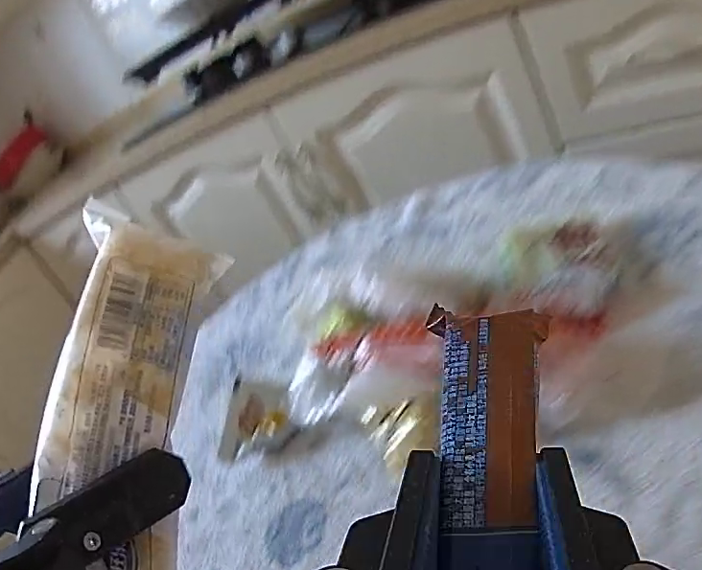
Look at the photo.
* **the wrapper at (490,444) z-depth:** 113 mm.
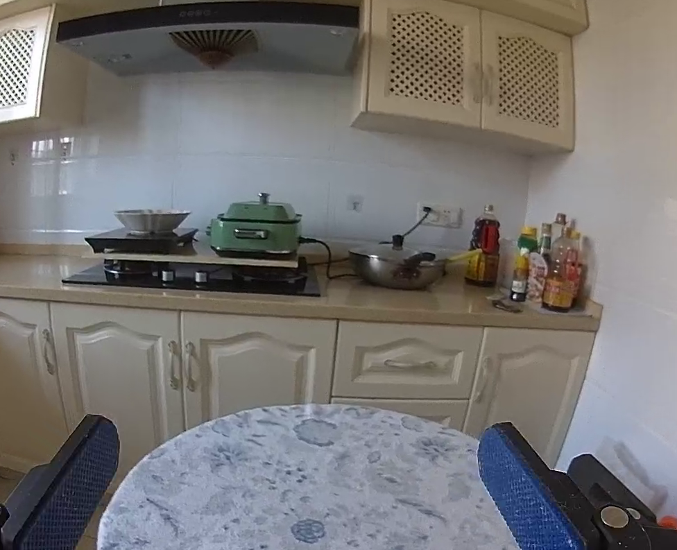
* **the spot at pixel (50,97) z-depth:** 1230 mm.
